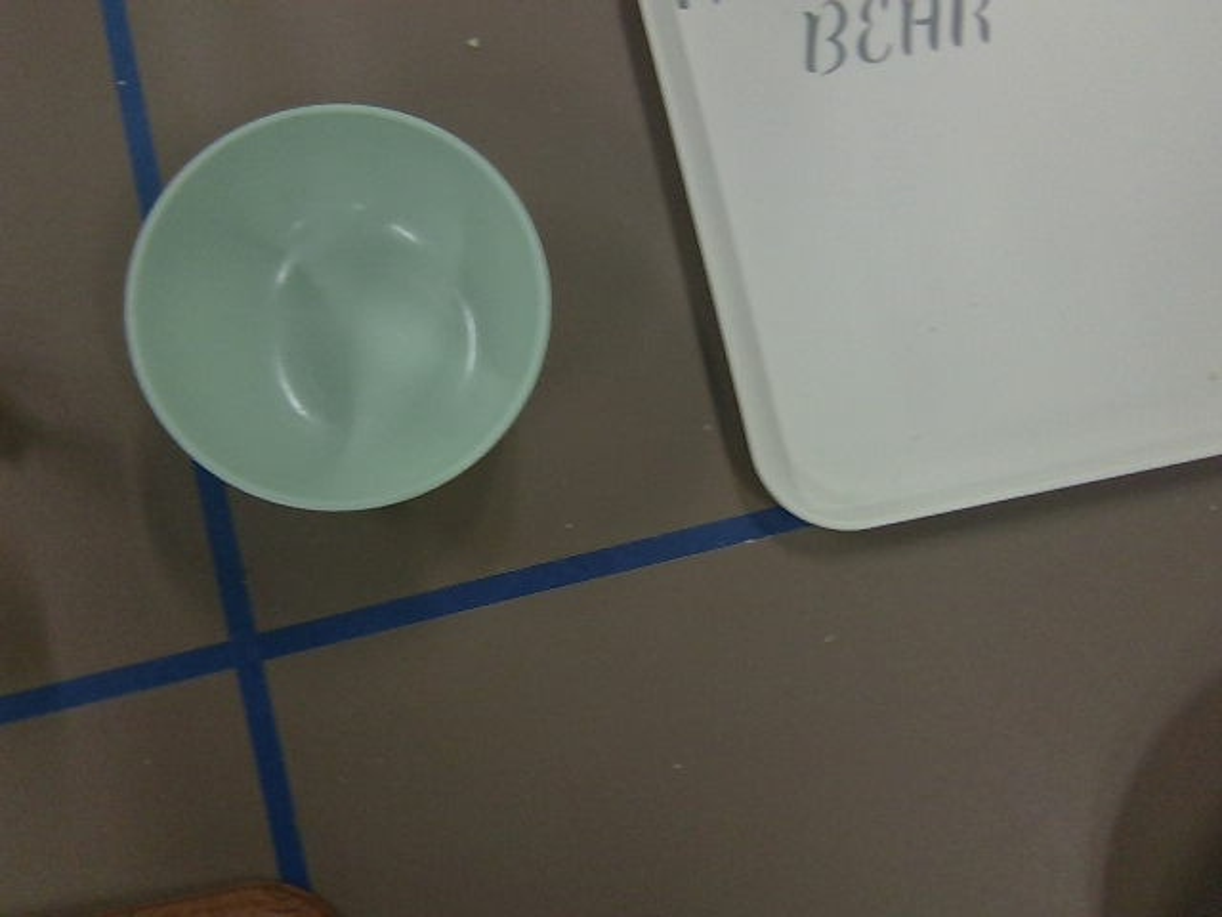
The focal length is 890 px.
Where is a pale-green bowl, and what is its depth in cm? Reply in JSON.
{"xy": [340, 295], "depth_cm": 32.8}
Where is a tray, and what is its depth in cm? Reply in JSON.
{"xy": [957, 199], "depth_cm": 34.8}
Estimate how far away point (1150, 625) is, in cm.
33.1
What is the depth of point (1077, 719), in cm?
32.6
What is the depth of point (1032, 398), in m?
0.34
